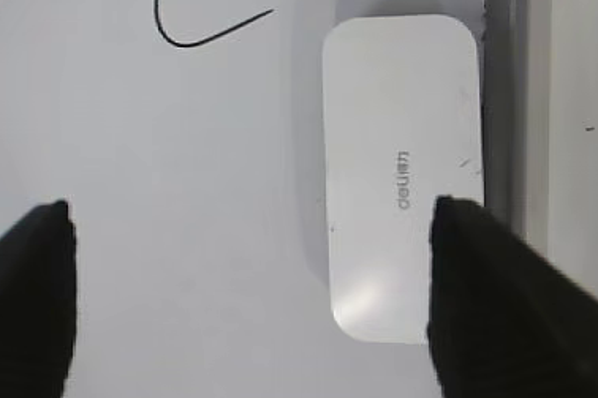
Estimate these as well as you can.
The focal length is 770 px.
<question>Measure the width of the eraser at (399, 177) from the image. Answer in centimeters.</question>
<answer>6.5</answer>
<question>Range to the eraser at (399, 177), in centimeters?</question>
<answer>32.9</answer>
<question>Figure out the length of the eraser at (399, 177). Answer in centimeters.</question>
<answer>13.9</answer>
